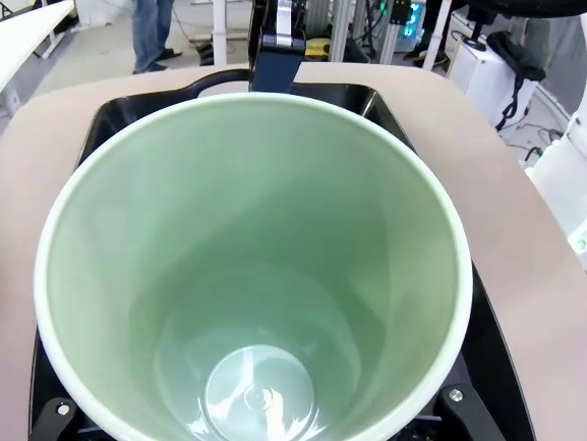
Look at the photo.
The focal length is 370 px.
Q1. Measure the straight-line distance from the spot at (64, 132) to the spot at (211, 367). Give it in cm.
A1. approx. 32.0 cm

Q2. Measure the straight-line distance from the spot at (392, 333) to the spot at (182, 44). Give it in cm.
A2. approx. 277.6 cm

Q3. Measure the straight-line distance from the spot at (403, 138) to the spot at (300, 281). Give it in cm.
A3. approx. 21.4 cm

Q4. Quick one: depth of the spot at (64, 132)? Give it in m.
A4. approx. 0.340 m

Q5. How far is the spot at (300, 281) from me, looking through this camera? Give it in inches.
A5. approx. 6.1 in

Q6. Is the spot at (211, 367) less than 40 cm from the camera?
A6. yes

